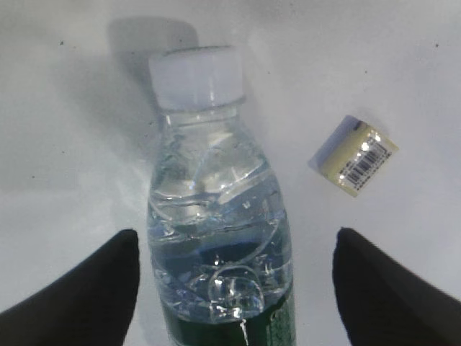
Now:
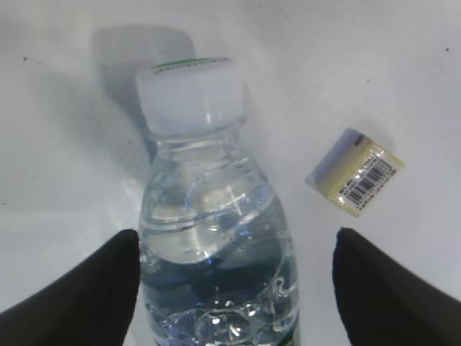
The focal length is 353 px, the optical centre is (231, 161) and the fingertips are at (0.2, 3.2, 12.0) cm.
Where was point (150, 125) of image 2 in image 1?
[159, 101]
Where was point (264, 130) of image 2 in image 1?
[267, 113]
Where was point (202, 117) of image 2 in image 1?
[206, 95]
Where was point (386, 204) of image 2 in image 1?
[381, 187]
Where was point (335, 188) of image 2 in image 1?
[335, 169]
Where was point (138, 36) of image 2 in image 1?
[149, 26]
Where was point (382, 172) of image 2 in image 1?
[378, 155]
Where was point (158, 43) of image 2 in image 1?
[165, 34]
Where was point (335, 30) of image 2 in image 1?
[335, 26]
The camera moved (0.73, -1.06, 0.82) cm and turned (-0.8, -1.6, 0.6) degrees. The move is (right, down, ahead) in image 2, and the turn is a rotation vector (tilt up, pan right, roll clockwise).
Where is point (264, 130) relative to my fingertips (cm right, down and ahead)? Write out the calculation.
Same point in image 1: (267, 113)
Lens distortion: small
Without the rotation = (267, 113) rotated by (0.8, 1.6, -0.6) degrees = (277, 107)
Shift in y = 107 - 130 = -23 px
Pixels from centre = 107 - 161 = -54 px
Depth = (focal length * move down - pixels from centre * move ahead) / shift = (353 * (-1.06) - (-54) * 0.82) / (-23) = (-374.18 - (-44.28)) / (-23) = -329.9 / (-23) = 14.3 cm
Right of the camera = (x - centre x) * depth / focal length = (264 - 231) * 14.3 / 353 = 1.3 cm
Down from the camera = (y - centre y) * depth / focal length = (130 - 161) * 14.3 / 353 = -1.3 cm
From the fingertips = (right, down, depth) - fingertips = (1.3, -1.3, 14.3) - (0.2, 3.2, 12.0) = (1.1, -4.5, 2.3) cm
Between the fingers? no
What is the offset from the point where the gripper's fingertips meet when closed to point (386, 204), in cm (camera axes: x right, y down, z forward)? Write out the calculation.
Same point in image 1: (381, 187)
Lens distortion: small
Without the rotation = (381, 187) rotated by (0.8, 1.6, -0.6) degrees = (393, 181)
Shift in y = 181 - 204 = -23 px
Pixels from centre = 181 - 161 = 20 px
Depth = (focal length * move down - pixels from centre * move ahead) / shift = (353 * (-1.06) - 20 * 0.82) / (-23) = (-374.18 - 16.4) / (-23) = -390.58 / (-23) = 17.0 cm
Right of the camera = (x - centre x) * depth / focal length = (386 - 231) * 17.0 / 353 = 7.5 cm
Down from the camera = (y - centre y) * depth / focal length = (204 - 161) * 17.0 / 353 = 2.1 cm
From the fingertips = (right, down, depth) - fingertips = (7.5, 2.1, 17.0) - (0.2, 3.2, 12.0) = (7.3, -1.1, 5.0) cm
Between the fingers? no
